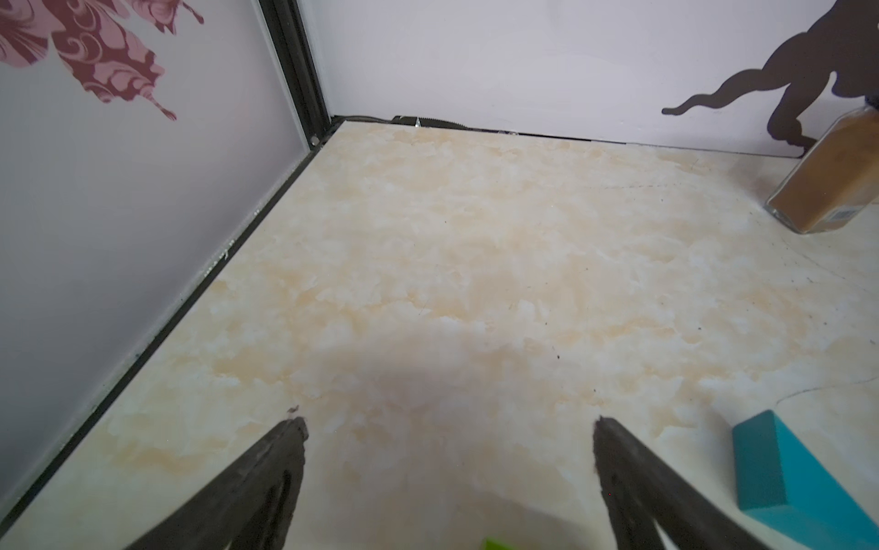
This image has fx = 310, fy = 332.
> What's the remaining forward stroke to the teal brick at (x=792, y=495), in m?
0.012 m
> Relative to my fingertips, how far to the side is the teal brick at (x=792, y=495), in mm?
right: 148 mm
